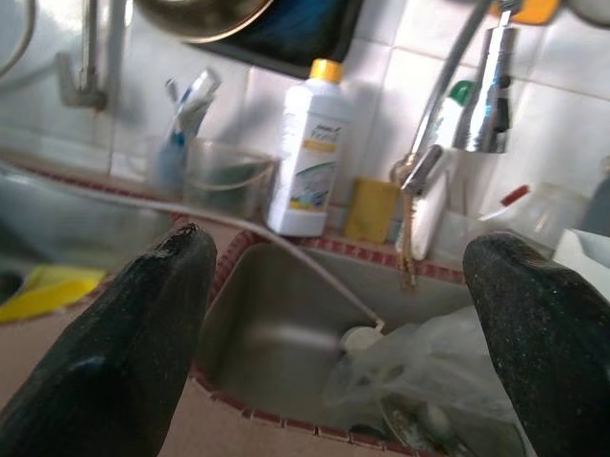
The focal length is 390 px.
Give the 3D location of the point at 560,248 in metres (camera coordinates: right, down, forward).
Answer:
(0.331, 0.025, 0.498)

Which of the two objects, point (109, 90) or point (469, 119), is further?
point (109, 90)

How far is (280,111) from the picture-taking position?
21.78 inches

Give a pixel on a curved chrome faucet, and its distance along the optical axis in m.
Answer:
(450, 104), 0.495 m

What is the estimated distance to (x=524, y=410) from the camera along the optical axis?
0.076 metres

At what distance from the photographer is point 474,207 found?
57.6 cm

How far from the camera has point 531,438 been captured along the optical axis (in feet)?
0.243

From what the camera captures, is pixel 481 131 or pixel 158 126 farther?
pixel 158 126

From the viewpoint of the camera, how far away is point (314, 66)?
1.556 feet

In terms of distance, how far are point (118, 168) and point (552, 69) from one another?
25.16 inches

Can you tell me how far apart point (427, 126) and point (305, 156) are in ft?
0.570

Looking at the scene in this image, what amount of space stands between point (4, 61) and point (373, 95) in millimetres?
528

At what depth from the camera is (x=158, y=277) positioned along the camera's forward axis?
2.78 inches

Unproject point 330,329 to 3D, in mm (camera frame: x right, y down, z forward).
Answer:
(36, 141, 541)

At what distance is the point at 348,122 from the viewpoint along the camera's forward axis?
0.479 m

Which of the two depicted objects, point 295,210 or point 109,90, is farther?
point 109,90

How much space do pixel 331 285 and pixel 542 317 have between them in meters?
0.446

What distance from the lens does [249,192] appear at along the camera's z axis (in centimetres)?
48.4
